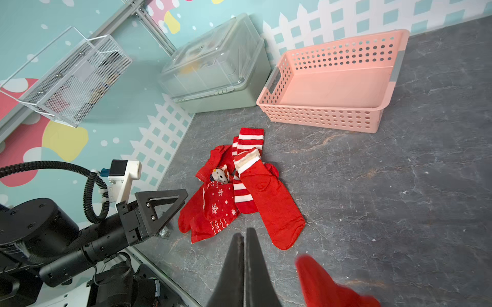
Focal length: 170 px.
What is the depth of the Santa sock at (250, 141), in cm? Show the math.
Real size ≈ 7.8 cm
Opposite edges: (238, 140), (263, 142)
Size in pixels = √((263 - 238)² + (142 - 140)²) = 25 px
Depth = focal length · real size / size in pixels = 170 · 7.8 / 25 = 53.0 cm
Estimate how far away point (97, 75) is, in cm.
48.6
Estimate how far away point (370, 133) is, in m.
0.38
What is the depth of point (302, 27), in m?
0.56
